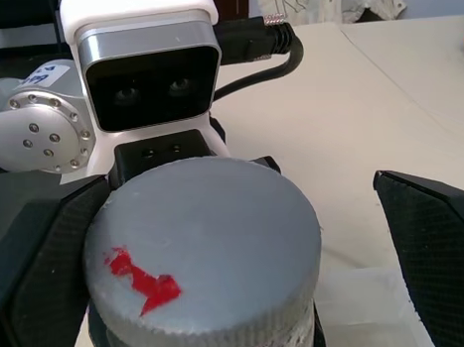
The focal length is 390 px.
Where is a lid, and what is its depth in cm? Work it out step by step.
Position in the image: (208, 237)
Edges: (84, 258), (319, 258)
Span in the image = 319 - 84 = 235 px
Actual span ≈ 4.6 cm
Depth = focal length × actual span / span in the image = 390 × 4.6 / 235 = 7.6 cm
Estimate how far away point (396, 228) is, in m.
0.092
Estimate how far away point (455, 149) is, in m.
0.379
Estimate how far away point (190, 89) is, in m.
0.137
